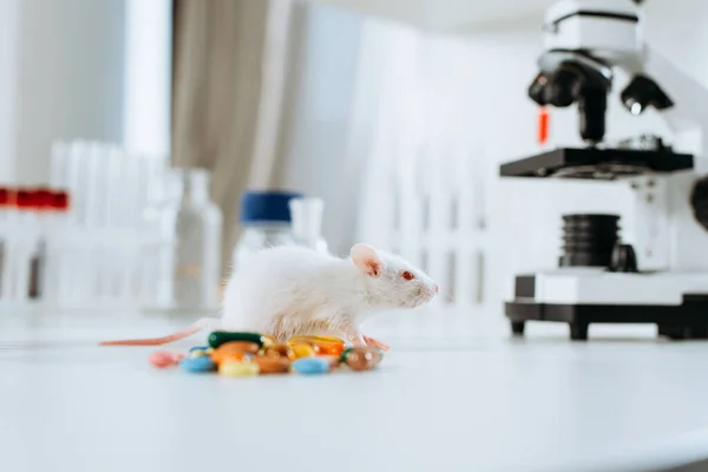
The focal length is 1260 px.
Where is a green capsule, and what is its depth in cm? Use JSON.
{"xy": [234, 336], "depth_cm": 45.7}
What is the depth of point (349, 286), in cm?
48.8
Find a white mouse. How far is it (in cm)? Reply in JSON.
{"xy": [312, 295], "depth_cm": 48.7}
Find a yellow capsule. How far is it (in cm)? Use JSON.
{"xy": [321, 343], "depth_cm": 47.7}
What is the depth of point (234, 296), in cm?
49.3
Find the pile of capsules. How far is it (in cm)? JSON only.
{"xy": [268, 356], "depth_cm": 44.8}
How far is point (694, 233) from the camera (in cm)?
69.3
